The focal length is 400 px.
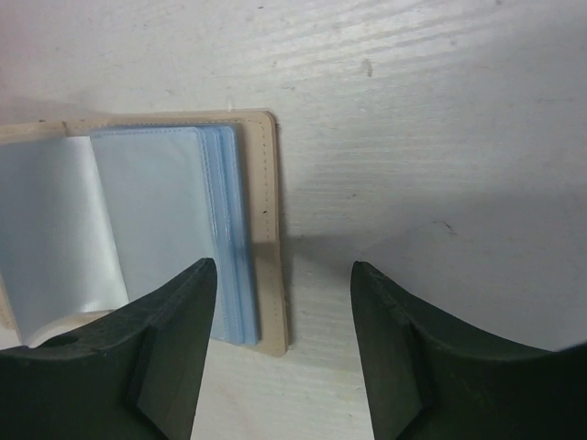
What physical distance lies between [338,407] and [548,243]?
112 millimetres

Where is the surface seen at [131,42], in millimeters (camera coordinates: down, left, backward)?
(-72, 66, -160)

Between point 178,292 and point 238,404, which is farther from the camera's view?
point 238,404

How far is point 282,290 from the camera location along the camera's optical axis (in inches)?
6.61

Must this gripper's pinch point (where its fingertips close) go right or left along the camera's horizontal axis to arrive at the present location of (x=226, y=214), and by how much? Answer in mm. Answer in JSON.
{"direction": "left", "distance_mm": 22}

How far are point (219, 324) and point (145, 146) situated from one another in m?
0.084

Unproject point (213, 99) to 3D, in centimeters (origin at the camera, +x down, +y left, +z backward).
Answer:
(-4.6, 3.1, -15.3)

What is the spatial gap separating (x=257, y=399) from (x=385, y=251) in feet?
0.358

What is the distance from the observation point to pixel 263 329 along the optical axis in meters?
0.180

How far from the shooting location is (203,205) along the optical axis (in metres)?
0.160

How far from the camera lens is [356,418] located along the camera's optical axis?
0.579 ft

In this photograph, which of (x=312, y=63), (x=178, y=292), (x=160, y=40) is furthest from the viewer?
(x=160, y=40)

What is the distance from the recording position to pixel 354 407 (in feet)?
0.573

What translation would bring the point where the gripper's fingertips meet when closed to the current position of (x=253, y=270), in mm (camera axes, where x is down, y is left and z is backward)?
(3, 13, -18)

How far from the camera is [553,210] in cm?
11.8

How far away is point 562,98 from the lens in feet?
0.354

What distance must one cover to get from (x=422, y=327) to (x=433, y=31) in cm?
8.5

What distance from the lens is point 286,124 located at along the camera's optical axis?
0.471 ft

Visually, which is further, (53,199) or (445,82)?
(53,199)

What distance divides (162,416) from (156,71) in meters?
0.129

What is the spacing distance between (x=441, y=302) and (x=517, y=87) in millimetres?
74

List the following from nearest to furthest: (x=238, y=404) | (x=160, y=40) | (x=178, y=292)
(x=178, y=292)
(x=160, y=40)
(x=238, y=404)

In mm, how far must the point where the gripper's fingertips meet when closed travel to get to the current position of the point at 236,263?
25

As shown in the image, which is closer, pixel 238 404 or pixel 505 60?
pixel 505 60

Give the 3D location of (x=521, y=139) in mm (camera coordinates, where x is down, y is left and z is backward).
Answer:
(-23, -66, -115)

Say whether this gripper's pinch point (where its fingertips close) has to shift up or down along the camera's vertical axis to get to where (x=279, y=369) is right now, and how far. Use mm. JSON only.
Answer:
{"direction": "down", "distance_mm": 52}

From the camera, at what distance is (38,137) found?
165 millimetres
